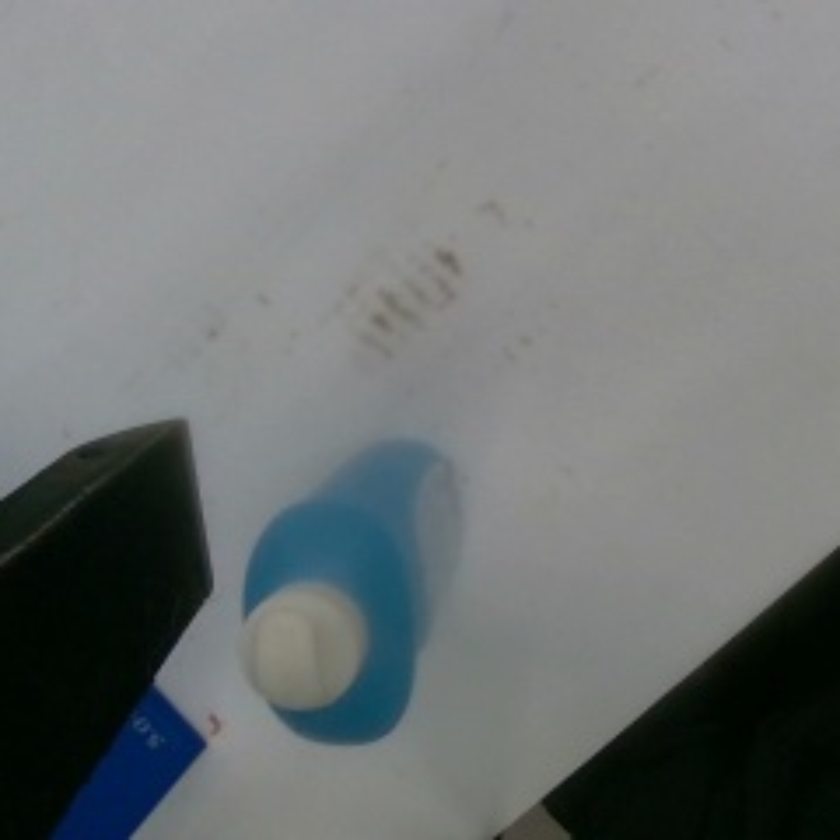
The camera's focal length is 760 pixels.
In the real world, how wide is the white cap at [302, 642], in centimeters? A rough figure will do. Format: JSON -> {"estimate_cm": 3}
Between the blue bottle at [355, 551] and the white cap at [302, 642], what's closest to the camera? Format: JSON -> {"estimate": "white cap"}
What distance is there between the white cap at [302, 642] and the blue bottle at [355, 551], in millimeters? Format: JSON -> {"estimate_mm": 36}
